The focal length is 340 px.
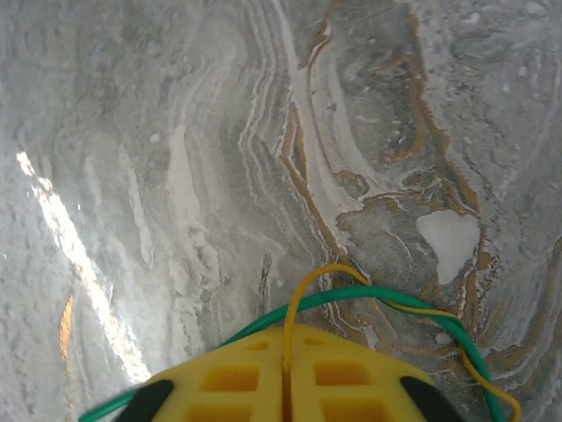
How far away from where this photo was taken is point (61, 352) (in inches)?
3.73

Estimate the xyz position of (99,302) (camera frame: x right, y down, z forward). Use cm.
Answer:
(-5.1, 2.5, 9.5)

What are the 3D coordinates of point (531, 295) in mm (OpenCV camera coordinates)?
(76, 26, 103)

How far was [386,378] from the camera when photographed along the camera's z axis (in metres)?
0.063

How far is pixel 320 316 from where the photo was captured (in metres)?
0.099

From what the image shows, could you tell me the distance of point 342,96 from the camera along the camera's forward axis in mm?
96

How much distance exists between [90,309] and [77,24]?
0.254 feet

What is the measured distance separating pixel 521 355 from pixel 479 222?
0.043 meters

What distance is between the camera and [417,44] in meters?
0.097

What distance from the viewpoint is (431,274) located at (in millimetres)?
101

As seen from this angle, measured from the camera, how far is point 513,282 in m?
0.102

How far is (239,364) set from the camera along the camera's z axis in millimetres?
71

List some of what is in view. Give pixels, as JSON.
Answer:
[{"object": "green cable", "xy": [351, 294]}, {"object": "yellow cable", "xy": [291, 316]}]

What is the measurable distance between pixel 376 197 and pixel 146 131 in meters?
0.067

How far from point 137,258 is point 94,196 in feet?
0.067
